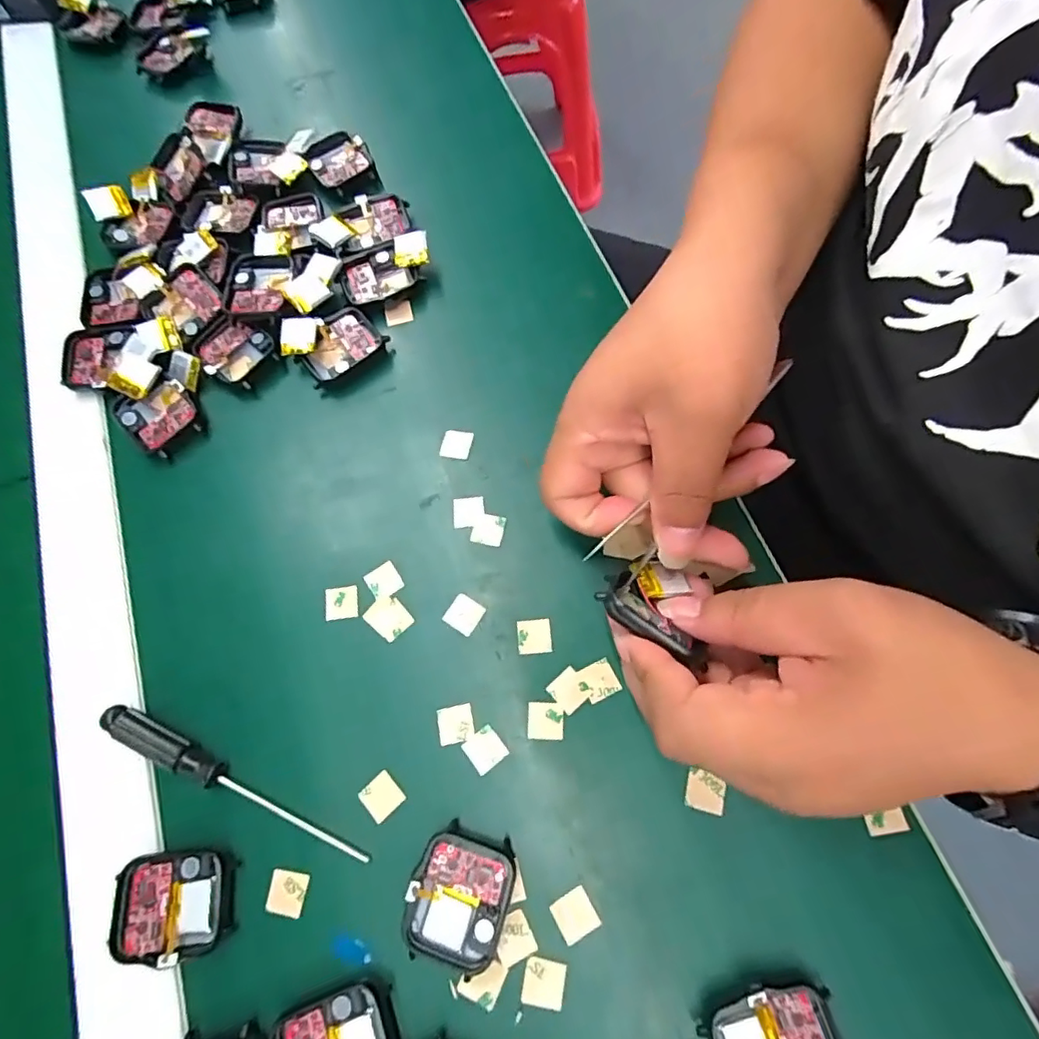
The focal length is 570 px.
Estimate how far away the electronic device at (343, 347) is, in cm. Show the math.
Edge pixels: (305, 369), (373, 324)
Actual span across the view ≈ 4.5 cm
Apparent span = √((373 - 305)² + (369 - 324)²) = 82 px
Depth = focal length × actual span / apparent span = 570 × 4.5 / 82 = 31.3 cm
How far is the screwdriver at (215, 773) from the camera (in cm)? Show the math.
Edge pixels: (104, 712), (366, 863)
Actual span across the view ≈ 13.0 cm
Apparent span = √((366 - 104)² + (863 - 712)²) = 302 px
Depth = focal length × actual span / apparent span = 570 × 13.0 / 302 = 24.5 cm
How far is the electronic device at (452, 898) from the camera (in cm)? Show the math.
Edge pixels: (483, 837), (438, 961)
Actual span across the view ≈ 5.2 cm
Apparent span = √((483 - 438)² + (961 - 837)²) = 132 px
Depth = focal length × actual span / apparent span = 570 × 5.2 / 132 = 22.5 cm
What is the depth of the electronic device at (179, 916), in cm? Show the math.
Edge pixels: (112, 908), (234, 908)
Actual span across the view ≈ 4.9 cm
Apparent span = 234 - 112 = 122 px
Depth = focal length × actual span / apparent span = 570 × 4.9 / 122 = 22.9 cm
